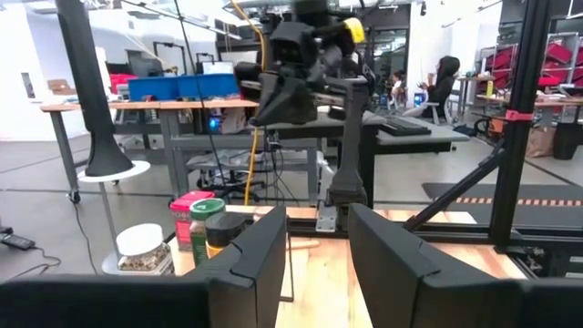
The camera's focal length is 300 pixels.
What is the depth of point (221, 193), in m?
2.967
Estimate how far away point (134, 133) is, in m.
3.143
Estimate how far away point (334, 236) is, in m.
0.776
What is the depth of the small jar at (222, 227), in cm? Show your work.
Actual size ~ 4.6 cm
Endpoints: (206, 241), (239, 214)
Size in pixels = sqrt((239 - 206)**2 + (241 - 214)**2) = 43 px
Distance = focal length * actual size / size in pixels = 300 * 4.6 / 43 = 32.1 cm
